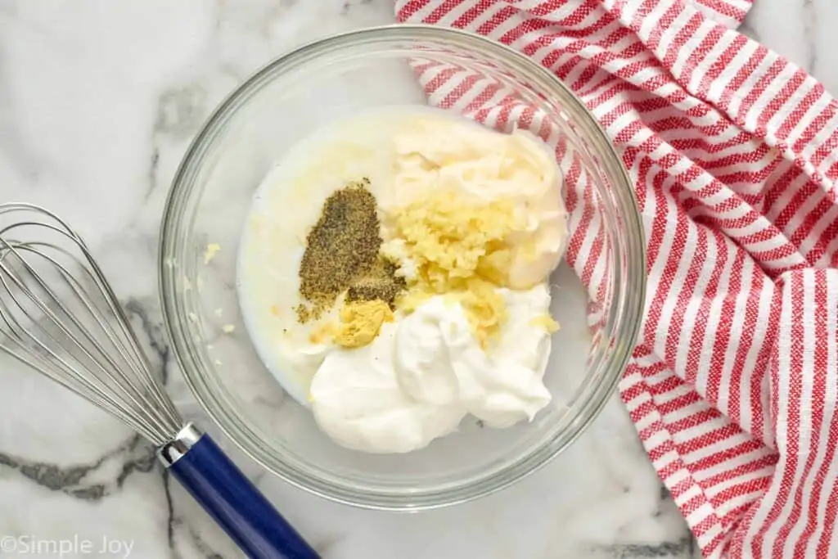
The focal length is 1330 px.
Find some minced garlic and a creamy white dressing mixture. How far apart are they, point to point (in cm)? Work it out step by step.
Minced garlic: pixel (457, 256), depth ≈ 61.0 cm
Creamy white dressing mixture: pixel (428, 336), depth ≈ 60.2 cm
Difference in the image plane ≈ 3.8 cm
Depth difference = 61.0 - 60.2 = 0.8 cm
Distance = √(difference in the image plane² + depth difference²) = √(3.8² + 0.8²) = 3.9 cm
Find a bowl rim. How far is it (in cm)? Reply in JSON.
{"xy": [502, 473], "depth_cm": 62.9}
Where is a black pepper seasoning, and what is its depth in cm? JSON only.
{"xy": [345, 254], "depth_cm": 62.7}
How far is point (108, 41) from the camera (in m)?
0.662
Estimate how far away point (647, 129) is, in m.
0.643
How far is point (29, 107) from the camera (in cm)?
66.6
